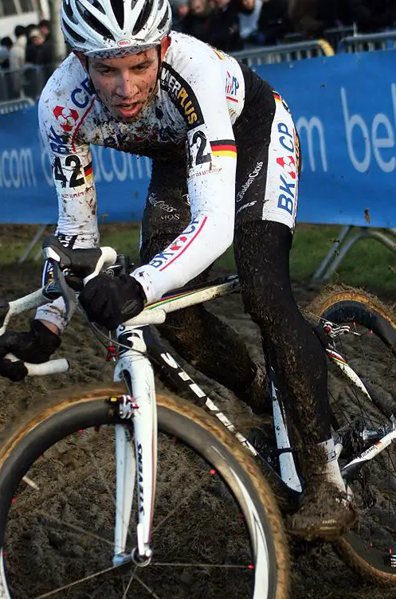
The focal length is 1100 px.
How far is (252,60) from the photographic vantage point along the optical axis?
1266 cm

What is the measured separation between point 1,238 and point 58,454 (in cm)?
1342

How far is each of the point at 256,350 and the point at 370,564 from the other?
361 cm

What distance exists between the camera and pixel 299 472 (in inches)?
164

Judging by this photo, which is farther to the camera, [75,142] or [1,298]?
[1,298]

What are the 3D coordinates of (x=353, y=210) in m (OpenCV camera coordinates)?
(1.38, -0.79, 9.84)

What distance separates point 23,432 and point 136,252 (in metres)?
9.87

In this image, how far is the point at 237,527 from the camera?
187 inches

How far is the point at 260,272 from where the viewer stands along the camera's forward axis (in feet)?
13.2

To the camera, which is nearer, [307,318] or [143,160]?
[307,318]

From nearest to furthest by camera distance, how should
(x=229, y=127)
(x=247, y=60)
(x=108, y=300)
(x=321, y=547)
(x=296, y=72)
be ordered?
(x=108, y=300)
(x=229, y=127)
(x=321, y=547)
(x=296, y=72)
(x=247, y=60)

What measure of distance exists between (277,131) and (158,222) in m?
0.59

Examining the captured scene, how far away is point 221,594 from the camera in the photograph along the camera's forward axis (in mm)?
4221

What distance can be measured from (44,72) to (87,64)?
45.3 feet

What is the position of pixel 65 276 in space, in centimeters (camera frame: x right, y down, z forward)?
(-41, -7, 335)

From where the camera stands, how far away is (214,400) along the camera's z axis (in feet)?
15.4

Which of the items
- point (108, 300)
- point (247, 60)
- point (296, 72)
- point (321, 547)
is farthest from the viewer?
point (247, 60)

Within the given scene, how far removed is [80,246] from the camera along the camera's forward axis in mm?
4165

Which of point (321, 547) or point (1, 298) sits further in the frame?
point (1, 298)

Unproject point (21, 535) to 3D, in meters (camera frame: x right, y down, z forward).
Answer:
(-0.80, 1.07, 4.94)

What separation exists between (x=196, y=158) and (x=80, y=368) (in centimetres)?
439

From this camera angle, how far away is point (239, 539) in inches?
183

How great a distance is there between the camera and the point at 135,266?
388 centimetres
